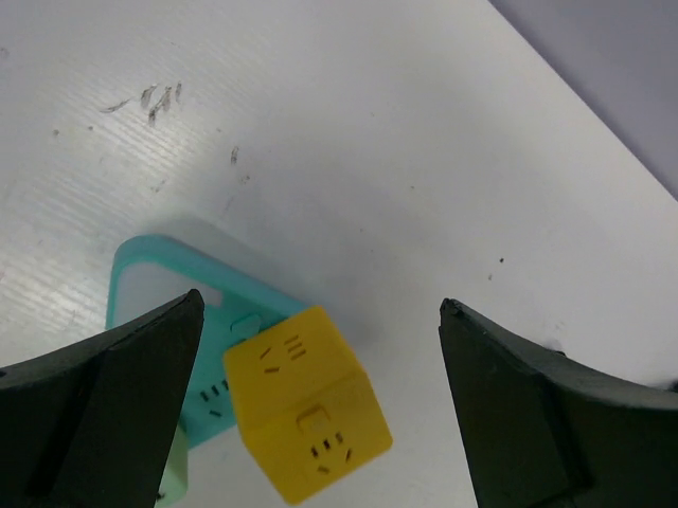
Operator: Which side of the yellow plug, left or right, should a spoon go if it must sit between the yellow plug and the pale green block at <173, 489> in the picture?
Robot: left
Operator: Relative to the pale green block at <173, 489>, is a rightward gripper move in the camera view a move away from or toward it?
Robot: away from
